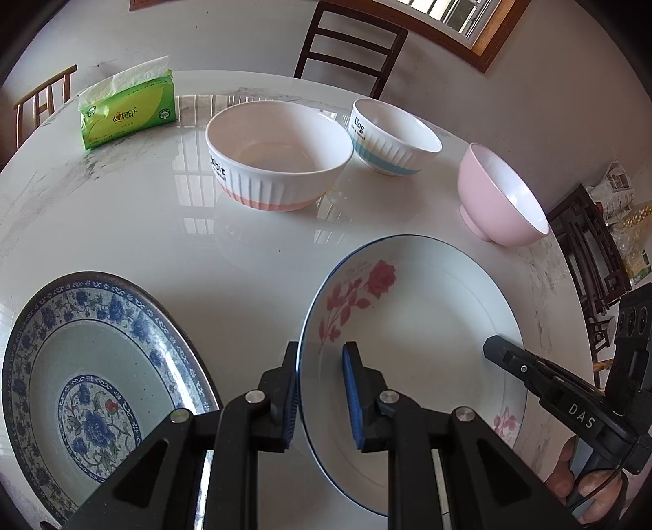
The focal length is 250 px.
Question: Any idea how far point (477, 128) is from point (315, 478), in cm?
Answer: 148.8 cm.

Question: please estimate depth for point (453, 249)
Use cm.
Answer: 15.9 cm.

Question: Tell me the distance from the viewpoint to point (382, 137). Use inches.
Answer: 8.4 in.

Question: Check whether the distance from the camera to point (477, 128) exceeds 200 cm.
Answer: No.

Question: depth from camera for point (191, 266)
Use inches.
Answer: 6.5 in.

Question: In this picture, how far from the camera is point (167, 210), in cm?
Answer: 17.8 cm.

